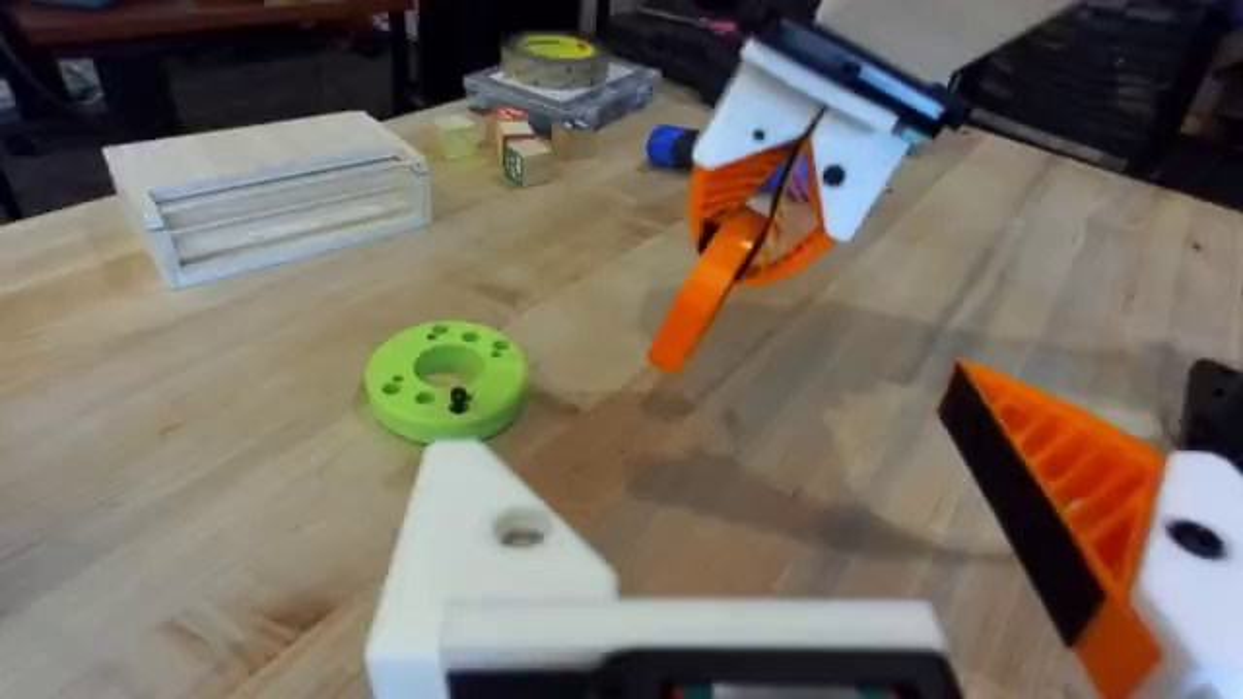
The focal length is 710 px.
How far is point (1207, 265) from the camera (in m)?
0.659
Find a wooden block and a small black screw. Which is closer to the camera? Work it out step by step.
Wooden block: at (529, 156), depth ~ 59.9 cm
Small black screw: at (836, 173), depth ~ 32.9 cm
Comparison: 32.9 < 59.9
Closer to the camera: small black screw
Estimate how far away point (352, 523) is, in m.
0.329
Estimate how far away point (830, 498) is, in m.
0.375
